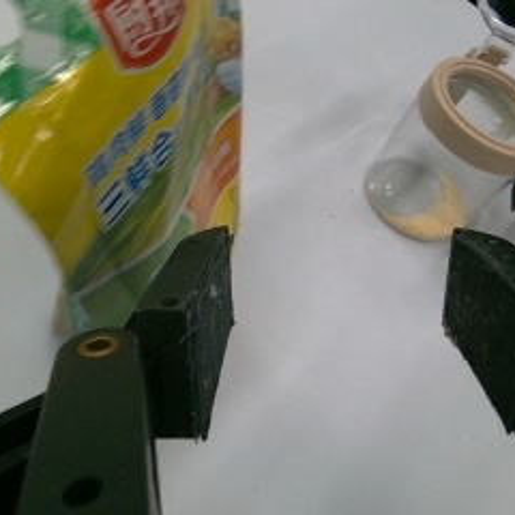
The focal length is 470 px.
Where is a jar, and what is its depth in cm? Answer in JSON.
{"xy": [468, 138], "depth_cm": 24.8}
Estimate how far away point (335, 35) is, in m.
0.416
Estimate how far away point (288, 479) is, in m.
0.221
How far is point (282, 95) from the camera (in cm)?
35.6
